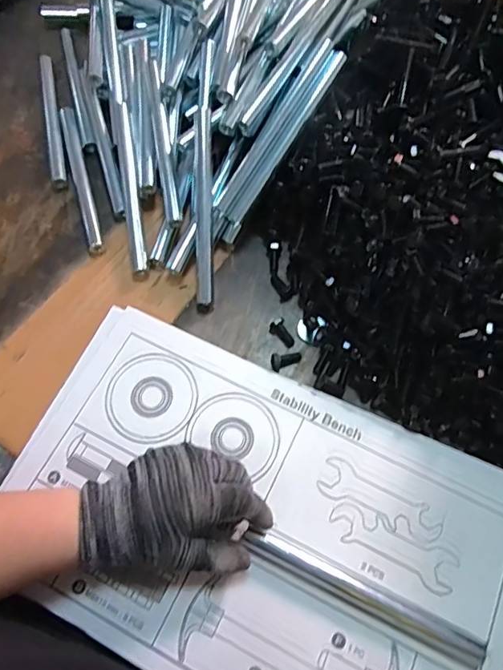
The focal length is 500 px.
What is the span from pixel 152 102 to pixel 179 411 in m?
0.310

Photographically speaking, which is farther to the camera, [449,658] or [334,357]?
[334,357]

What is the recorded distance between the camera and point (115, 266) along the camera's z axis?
18.49 inches

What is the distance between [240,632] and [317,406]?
0.565 ft

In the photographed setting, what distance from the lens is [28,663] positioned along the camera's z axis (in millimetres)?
238

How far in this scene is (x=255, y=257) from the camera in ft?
1.551

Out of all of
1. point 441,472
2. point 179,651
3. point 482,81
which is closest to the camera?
point 179,651

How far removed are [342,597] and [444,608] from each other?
0.233ft

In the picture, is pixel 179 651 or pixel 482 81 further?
pixel 482 81

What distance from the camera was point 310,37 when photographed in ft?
1.536

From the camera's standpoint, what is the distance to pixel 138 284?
461mm

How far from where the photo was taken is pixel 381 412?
41.8 centimetres

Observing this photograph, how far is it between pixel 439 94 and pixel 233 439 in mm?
338

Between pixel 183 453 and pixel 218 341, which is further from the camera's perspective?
pixel 218 341

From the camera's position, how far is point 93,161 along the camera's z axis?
515 mm

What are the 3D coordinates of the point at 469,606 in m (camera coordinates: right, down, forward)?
(0.152, 0.190, 0.353)

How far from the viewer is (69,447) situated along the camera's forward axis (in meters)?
0.389

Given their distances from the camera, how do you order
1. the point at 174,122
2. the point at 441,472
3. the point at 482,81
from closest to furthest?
the point at 441,472
the point at 482,81
the point at 174,122

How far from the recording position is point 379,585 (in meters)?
0.357

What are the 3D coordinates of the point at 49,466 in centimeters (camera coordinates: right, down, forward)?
(-15.5, 10.1, 38.0)

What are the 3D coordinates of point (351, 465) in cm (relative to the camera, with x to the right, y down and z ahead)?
(7.8, 10.1, 39.1)

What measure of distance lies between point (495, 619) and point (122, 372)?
329mm

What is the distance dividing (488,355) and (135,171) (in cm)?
35.4
